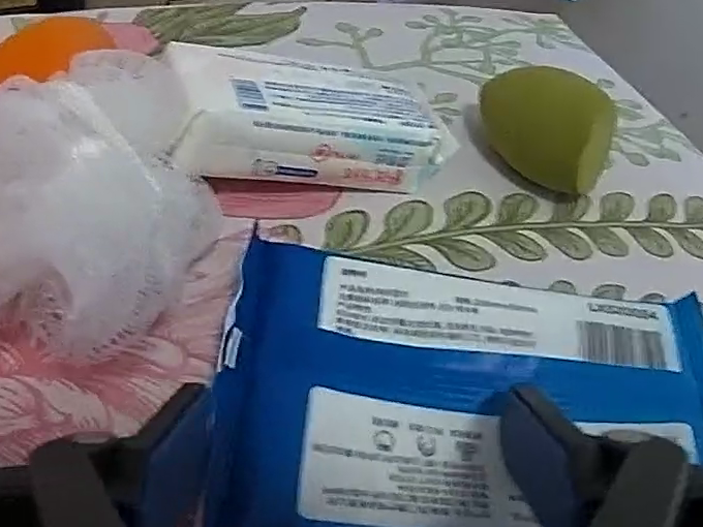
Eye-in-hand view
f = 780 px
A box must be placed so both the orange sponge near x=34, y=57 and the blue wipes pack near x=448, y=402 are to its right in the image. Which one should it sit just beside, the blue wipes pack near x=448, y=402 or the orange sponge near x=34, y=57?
The orange sponge
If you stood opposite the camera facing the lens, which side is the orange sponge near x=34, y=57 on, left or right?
Right
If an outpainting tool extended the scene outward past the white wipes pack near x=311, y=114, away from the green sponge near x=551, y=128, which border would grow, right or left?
Left
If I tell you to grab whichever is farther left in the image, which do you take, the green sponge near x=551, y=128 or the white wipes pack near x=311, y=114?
The white wipes pack
